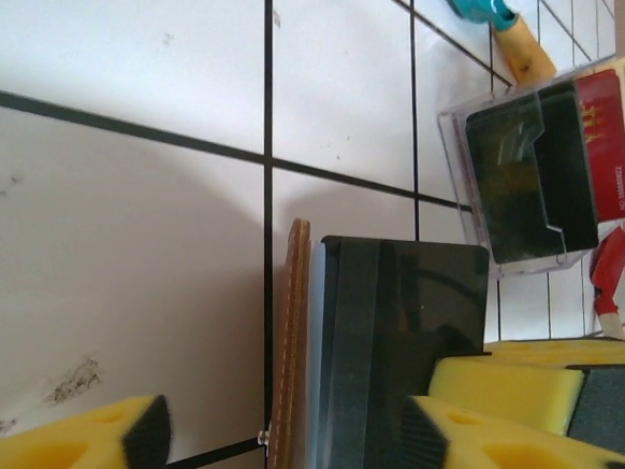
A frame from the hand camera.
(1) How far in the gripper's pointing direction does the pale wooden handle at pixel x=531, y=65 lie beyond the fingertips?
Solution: About 10.3 in, forward only.
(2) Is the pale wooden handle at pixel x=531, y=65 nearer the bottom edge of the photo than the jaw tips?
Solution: No.
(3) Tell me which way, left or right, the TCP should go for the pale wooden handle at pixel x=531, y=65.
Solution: Right, no doubt.
